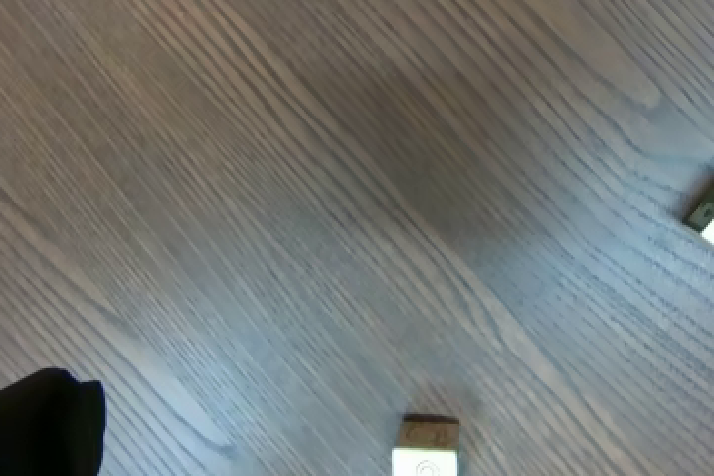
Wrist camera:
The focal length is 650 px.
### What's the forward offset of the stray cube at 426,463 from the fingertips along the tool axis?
14.2 cm

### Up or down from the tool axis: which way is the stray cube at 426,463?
down

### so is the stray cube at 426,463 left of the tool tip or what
no

